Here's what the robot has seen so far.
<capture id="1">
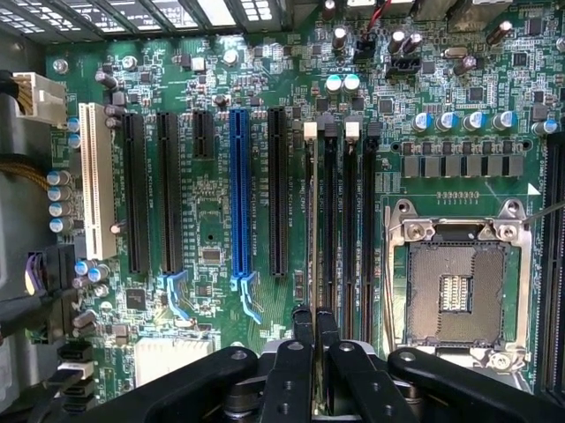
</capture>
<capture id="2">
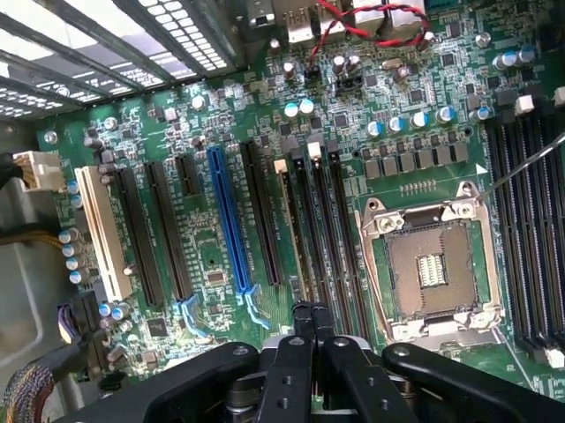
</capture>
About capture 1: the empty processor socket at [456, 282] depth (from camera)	18.6 cm
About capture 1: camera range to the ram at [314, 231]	18.7 cm
